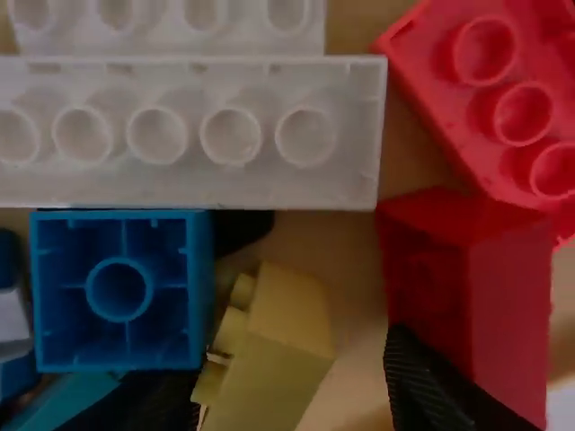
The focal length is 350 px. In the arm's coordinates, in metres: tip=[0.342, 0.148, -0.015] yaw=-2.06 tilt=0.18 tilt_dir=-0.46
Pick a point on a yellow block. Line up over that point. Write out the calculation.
Yellow block: pixel (278, 351)
Spot straight below the gripper: (296, 346)
Offset right in the image ≈ -0.004 m
Offset up in the image ≈ 0.015 m
Image right, in the arm's axes = (cos(yaw), sin(yaw)) = (cos(-2.06), sin(-2.06)) = (-0.470, -0.883)
Image up, in the arm's axes = (-sin(yaw), cos(yaw)) = (0.883, -0.470)
Move = offset right × image right + offset up × image up = -0.004 × (-0.470, -0.883) + 0.015 × (0.883, -0.470) = (0.015, -0.004) m
Goal = tip + move = (0.342, 0.148) + (0.015, -0.004) = (0.357, 0.144) m
Distance to move = √(0.015² + (-0.004)²) = 0.016 m
Lined up to begin with (within 0.02 m)? 0.016 < 0.02, so yes
